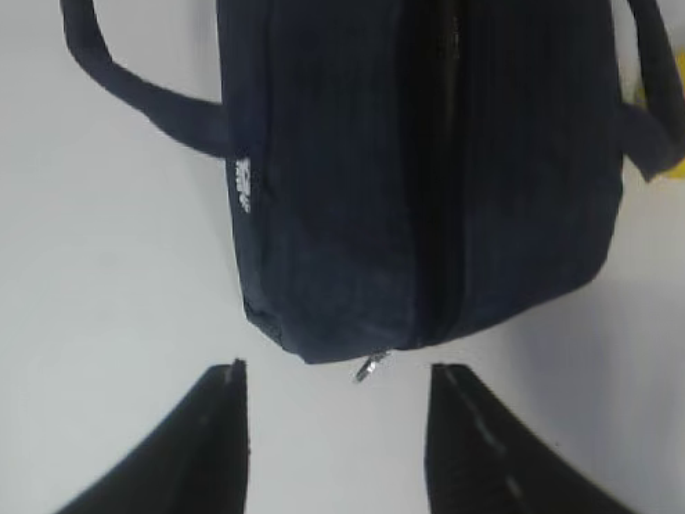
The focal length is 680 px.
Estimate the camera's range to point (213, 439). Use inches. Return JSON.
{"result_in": 3.6}
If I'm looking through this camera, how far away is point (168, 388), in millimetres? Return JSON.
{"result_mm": 389}
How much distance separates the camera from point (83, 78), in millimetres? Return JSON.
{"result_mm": 388}
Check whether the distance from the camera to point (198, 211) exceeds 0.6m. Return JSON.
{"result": false}
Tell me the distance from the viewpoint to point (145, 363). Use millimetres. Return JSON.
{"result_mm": 388}
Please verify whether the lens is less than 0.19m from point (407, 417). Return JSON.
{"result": false}
